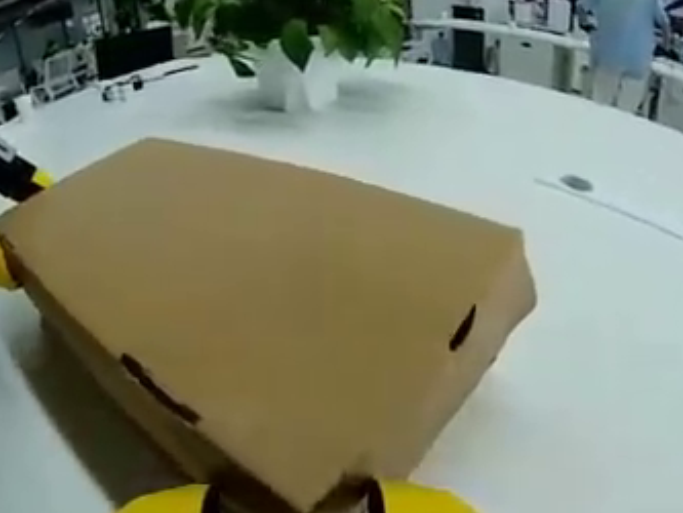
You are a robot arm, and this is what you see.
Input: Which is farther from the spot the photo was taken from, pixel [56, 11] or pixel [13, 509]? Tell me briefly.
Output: pixel [56, 11]
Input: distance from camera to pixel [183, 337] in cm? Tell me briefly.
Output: About 13.2 centimeters from the camera.
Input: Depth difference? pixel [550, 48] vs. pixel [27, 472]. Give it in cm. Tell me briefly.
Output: 232.4 centimeters behind.
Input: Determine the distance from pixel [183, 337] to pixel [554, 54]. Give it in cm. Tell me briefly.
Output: They're about 322.0 centimeters apart.
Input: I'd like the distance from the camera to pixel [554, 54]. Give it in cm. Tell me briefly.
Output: Somewhere near 253.5 centimeters.
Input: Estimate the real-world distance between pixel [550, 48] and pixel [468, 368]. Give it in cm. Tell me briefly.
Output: 312.4 centimeters or so.
